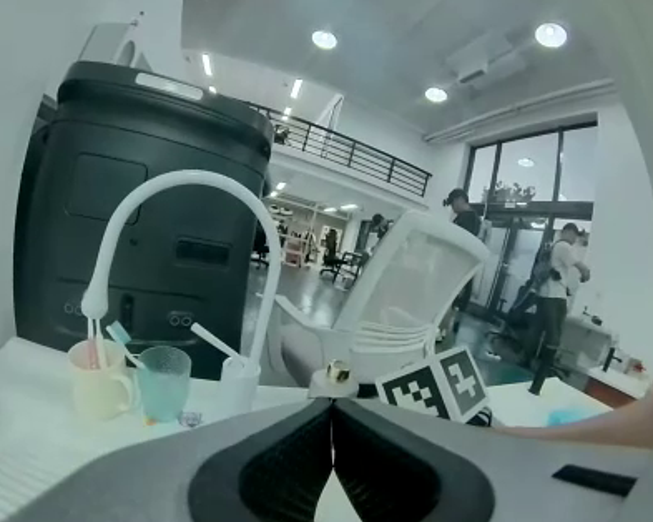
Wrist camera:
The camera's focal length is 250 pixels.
Locate a teal cup with one point. -> (x=163, y=383)
Which object, point (x=241, y=187) or point (x=427, y=87), has more distance to the camera? -> point (x=427, y=87)
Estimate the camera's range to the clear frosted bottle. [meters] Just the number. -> Not visible.
